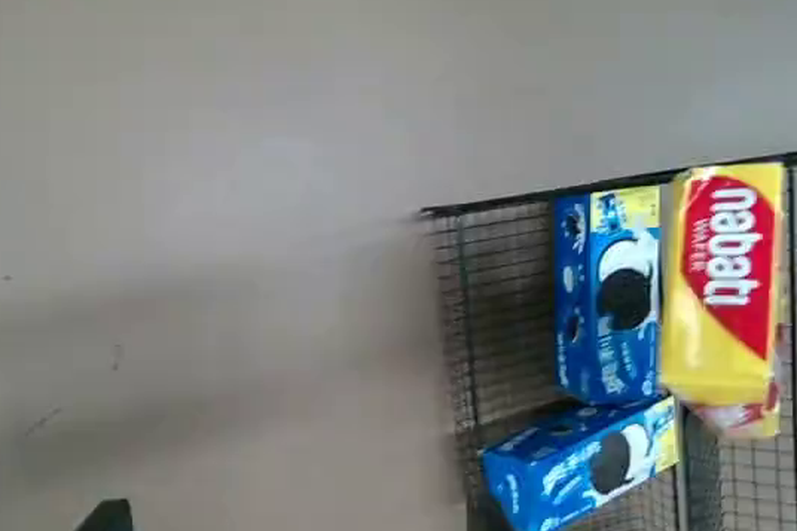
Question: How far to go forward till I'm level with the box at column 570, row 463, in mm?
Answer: about 259 mm

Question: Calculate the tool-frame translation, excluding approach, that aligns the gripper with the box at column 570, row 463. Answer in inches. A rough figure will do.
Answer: right: 7 in and down: 4 in

